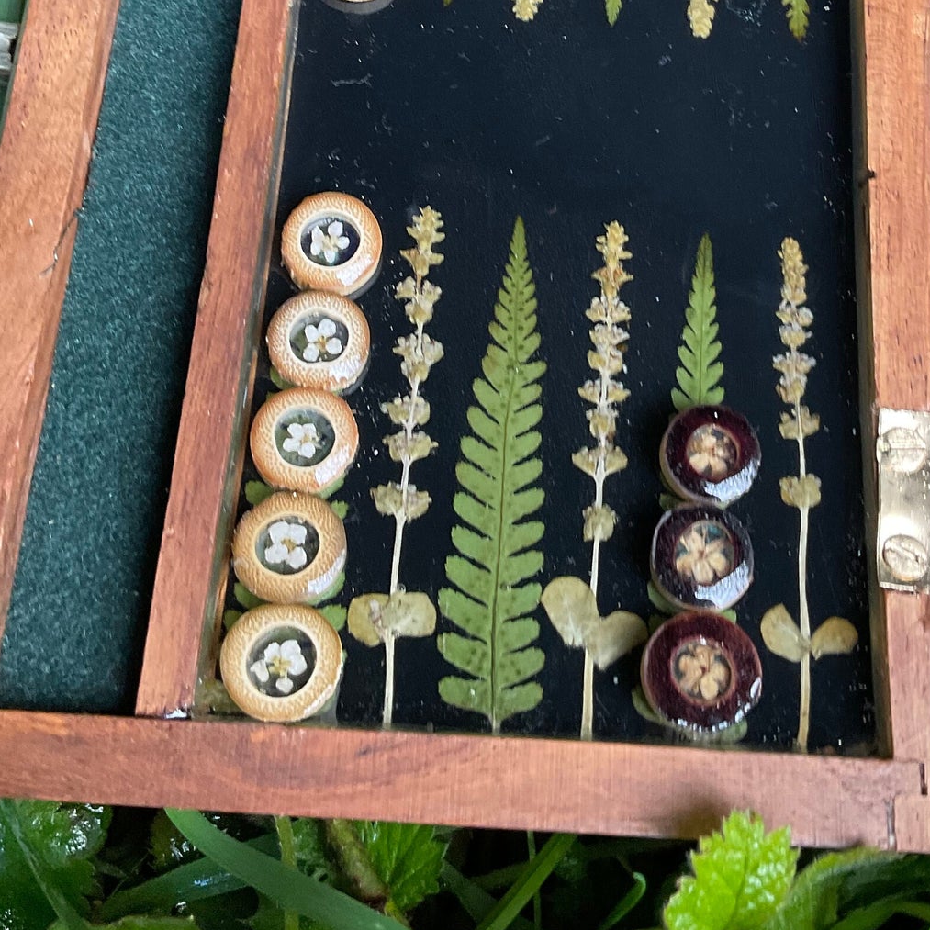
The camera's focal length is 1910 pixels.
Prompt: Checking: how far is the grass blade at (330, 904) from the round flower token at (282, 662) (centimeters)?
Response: Around 4.1 centimeters.

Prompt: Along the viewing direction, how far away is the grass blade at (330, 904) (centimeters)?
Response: Around 29.7 centimeters.

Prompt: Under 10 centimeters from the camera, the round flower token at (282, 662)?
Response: No.

